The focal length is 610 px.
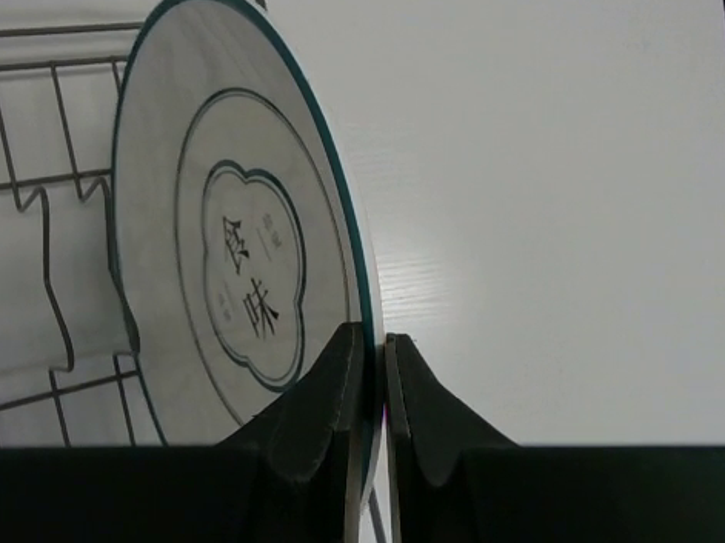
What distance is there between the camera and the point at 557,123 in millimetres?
452

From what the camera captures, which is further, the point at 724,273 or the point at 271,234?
the point at 724,273

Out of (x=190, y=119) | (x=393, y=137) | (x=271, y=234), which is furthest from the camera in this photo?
(x=393, y=137)

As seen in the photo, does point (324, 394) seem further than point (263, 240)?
No

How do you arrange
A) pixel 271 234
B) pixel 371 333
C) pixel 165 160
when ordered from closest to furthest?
pixel 371 333 < pixel 271 234 < pixel 165 160

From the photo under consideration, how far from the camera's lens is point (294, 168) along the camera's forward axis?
0.18 metres

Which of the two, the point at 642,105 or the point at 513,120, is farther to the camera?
the point at 642,105

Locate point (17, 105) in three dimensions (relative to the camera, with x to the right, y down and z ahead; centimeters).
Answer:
(-18.8, -9.1, 33.0)

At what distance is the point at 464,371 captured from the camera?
0.41 meters

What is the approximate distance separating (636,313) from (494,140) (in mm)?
176

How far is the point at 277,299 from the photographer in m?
0.20

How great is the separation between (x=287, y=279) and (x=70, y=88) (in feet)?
0.74

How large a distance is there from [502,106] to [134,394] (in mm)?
312

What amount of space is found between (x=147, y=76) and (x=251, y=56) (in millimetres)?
84

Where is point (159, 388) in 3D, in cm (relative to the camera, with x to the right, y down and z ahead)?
(-9.8, 5.6, 29.5)

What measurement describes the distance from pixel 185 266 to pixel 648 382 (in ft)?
1.23

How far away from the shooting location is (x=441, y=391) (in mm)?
103

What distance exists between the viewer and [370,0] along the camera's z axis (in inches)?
16.02

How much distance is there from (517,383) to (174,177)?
282 millimetres

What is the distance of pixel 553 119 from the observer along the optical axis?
451 mm

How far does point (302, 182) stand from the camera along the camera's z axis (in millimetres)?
178

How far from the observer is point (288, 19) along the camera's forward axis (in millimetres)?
387

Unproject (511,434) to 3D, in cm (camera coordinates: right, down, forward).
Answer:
(10.4, 11.4, 42.2)
